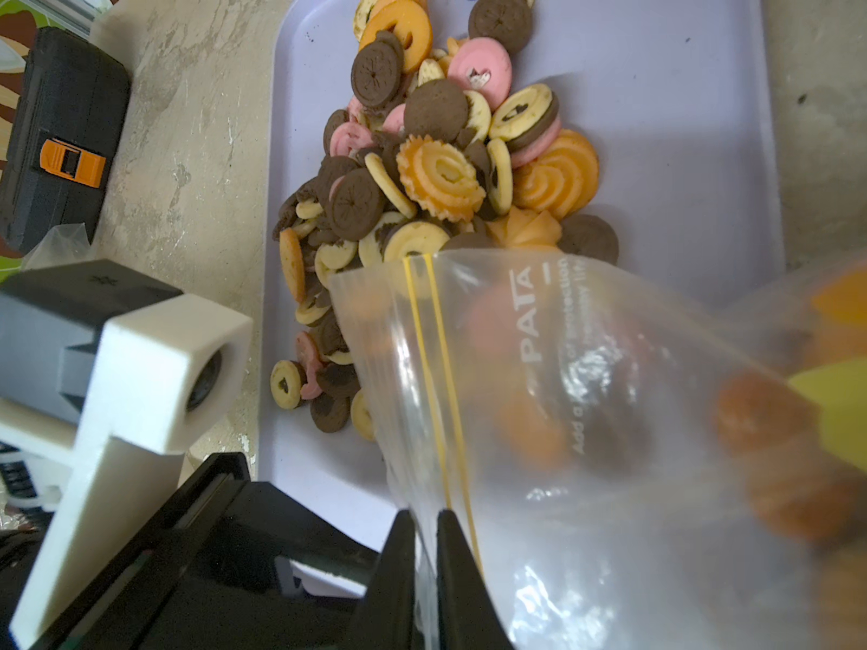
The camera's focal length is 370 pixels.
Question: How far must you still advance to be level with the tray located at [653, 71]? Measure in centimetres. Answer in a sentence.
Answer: To be level with the tray located at [653, 71], the gripper must still advance 11.9 centimetres.

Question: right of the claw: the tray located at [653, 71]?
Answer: Yep.

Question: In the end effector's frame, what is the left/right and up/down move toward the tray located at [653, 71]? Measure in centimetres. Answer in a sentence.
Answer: Aligning the claw with the tray located at [653, 71] in gripper coordinates takes 9.6 centimetres right and 10.8 centimetres up.

